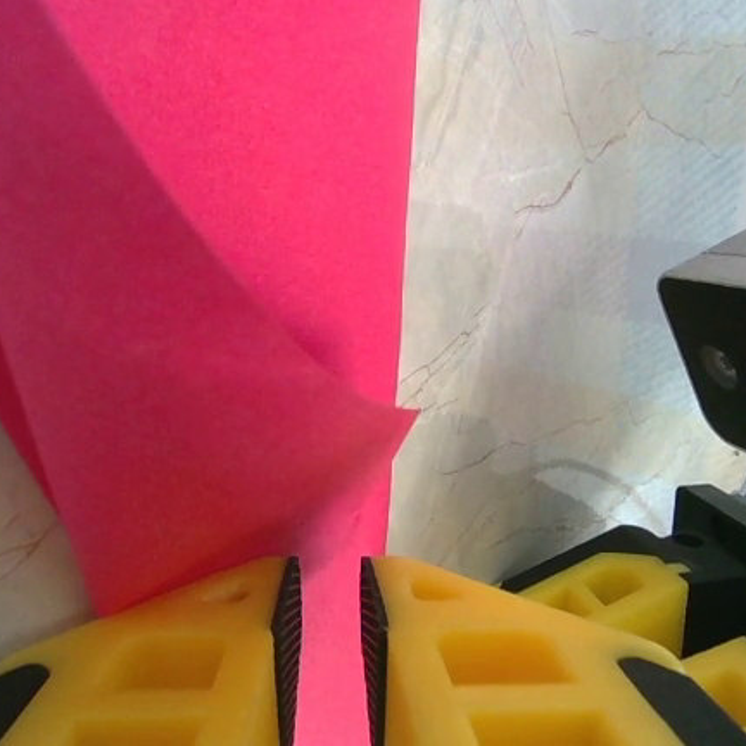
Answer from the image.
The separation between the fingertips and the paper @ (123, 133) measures 6 cm.
